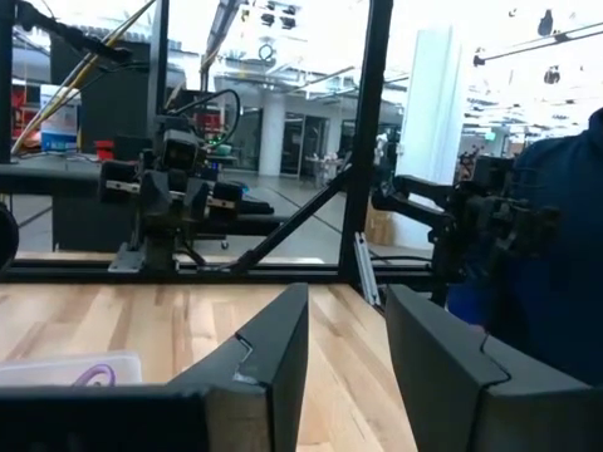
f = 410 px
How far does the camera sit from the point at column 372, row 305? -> The point at column 372, row 305 sits about 71.3 cm away.
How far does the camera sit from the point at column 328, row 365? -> The point at column 328, row 365 sits about 50.6 cm away.
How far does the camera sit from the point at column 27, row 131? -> The point at column 27, row 131 sits about 121.5 cm away.
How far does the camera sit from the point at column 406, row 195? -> The point at column 406, row 195 sits about 103.8 cm away.
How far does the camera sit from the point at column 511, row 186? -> The point at column 511, row 186 sits about 77.3 cm away.
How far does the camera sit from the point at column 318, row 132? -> The point at column 318, row 132 sits about 503.4 cm away.
